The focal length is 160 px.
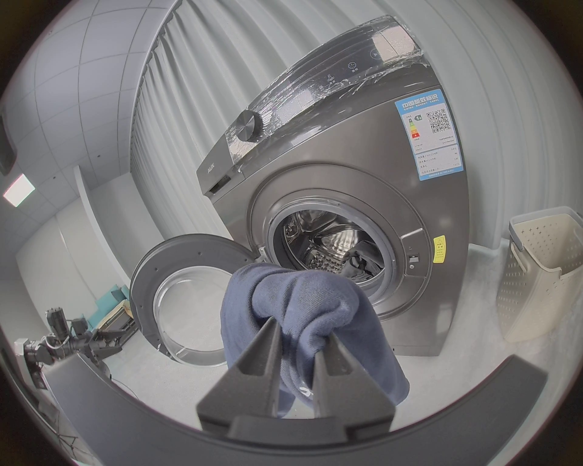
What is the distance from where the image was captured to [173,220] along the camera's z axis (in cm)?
210.1

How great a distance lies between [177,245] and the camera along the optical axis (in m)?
0.352

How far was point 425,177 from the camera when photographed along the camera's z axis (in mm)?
170

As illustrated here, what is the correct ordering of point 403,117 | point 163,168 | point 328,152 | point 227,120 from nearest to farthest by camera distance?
point 403,117 → point 328,152 → point 227,120 → point 163,168

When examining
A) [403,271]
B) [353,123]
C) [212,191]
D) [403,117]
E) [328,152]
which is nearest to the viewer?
[403,117]

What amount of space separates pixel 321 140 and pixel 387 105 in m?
0.108

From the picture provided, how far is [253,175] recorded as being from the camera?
0.321m

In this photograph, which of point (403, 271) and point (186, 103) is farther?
point (186, 103)

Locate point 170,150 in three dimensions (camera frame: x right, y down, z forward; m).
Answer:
(-1.261, -0.846, 1.266)

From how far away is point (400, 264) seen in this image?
0.262 meters

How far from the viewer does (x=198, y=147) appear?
1.057 meters

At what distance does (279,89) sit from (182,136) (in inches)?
56.54

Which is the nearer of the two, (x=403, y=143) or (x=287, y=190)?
(x=403, y=143)

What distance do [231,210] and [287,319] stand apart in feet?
1.364

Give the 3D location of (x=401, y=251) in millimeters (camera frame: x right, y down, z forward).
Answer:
(197, 35, 250)

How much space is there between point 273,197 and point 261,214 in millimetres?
67

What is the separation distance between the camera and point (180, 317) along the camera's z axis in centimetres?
36.4

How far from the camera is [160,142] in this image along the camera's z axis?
1.298 meters

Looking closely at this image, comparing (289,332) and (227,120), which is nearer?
(289,332)

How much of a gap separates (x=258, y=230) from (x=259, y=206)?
0.084 meters

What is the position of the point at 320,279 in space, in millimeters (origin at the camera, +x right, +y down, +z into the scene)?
(15, 25, 79)

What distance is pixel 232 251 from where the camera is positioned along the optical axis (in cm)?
41.8

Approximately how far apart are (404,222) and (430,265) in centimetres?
10.1
